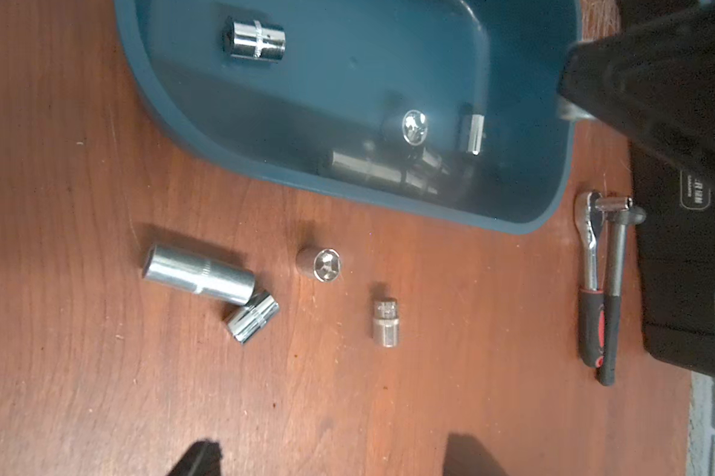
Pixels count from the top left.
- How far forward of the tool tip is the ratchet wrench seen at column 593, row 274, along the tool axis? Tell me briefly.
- 9.8 inches more.
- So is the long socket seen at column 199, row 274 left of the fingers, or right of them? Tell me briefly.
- Left, that's it.
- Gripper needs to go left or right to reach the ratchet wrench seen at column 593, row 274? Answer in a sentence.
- I'm going with right.
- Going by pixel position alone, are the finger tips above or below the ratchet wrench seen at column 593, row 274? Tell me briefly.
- The finger tips appear below the ratchet wrench seen at column 593, row 274 in the image.
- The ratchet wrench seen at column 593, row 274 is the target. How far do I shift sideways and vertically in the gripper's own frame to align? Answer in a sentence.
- Go 9.2 inches to the right and 5.0 inches down.
